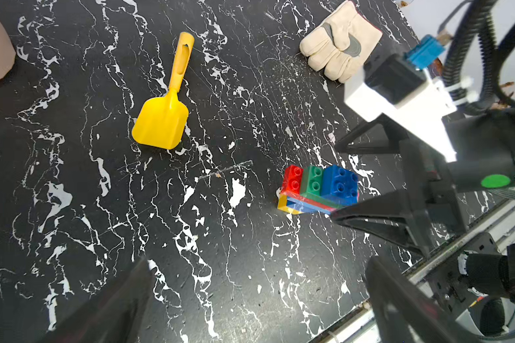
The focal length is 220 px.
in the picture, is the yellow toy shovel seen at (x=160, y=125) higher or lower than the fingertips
higher
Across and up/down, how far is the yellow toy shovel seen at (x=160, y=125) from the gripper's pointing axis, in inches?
5.8 in to the left and 1.5 in down
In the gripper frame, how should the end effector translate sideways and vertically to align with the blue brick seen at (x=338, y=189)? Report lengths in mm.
81 mm to the right and 55 mm down
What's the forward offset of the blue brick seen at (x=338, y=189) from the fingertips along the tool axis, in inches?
4.8 in
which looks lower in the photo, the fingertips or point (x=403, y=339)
point (x=403, y=339)
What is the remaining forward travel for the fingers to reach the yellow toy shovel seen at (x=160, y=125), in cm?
24.2 cm
